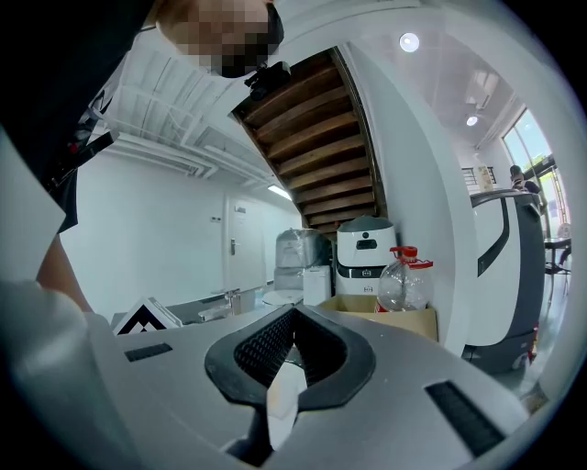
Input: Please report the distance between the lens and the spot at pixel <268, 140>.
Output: roughly 1.52 m
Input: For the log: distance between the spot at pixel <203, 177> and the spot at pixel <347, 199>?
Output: roughly 2.44 m
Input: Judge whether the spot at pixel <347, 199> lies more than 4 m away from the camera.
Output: no
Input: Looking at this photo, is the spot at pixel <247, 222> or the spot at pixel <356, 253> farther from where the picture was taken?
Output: the spot at pixel <247, 222>
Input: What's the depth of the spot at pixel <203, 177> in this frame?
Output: roughly 2.08 m
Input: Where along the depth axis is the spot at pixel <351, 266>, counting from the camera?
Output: roughly 1.06 m
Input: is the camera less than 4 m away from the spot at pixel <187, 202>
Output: yes
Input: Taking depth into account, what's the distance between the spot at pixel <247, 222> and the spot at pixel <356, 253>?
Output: roughly 2.41 m
